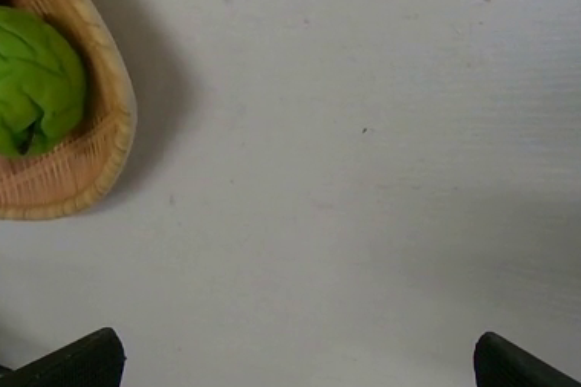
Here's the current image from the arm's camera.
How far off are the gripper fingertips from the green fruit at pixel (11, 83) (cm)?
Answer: around 20.8 cm
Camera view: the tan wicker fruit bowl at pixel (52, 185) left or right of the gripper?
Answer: left
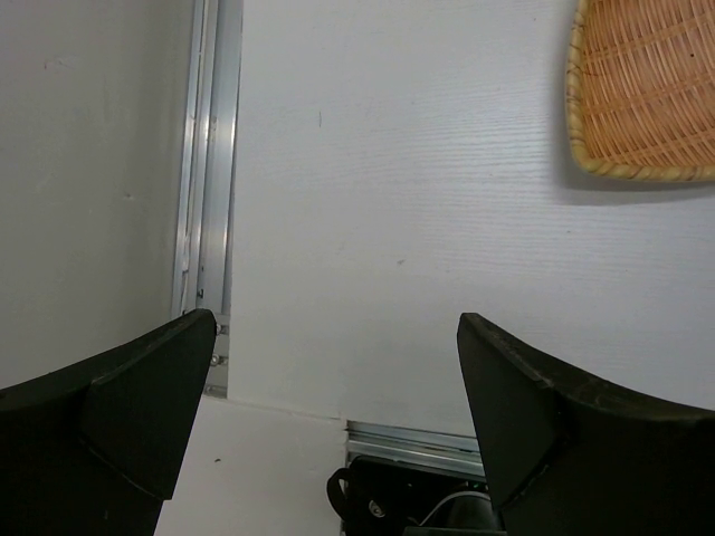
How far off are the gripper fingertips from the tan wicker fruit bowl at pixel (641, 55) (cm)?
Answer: around 29.5 cm
